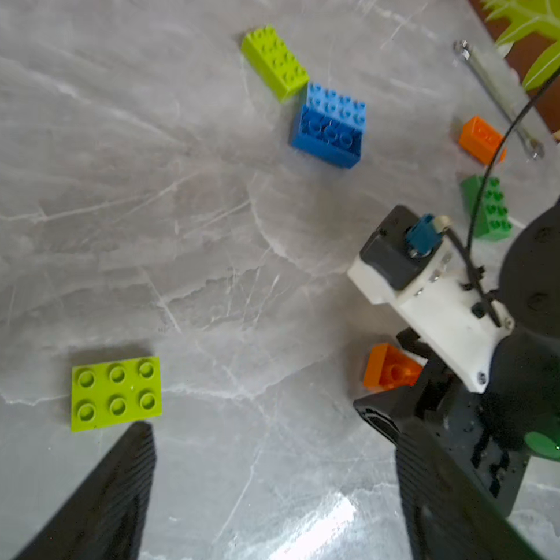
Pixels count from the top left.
Which way should I jog the tool to line it up with the orange lego brick near 480,138, left or right? Tell me briefly.
Answer: Should be right.
How far to the left or right of where the gripper is pointing is the lime brick near 118,389? Tell me briefly.
Answer: About 0.090 meters to the left.
How far must the jaws travel forward to reach the level of the lime brick near 118,389? Tell me briefly.
Answer: 0.097 meters along the approach axis.
Question for the scene: gripper goes 0.62 meters ahead in its facing direction — is the orange lego brick near 480,138 still beyond it? (yes/no)
Answer: No
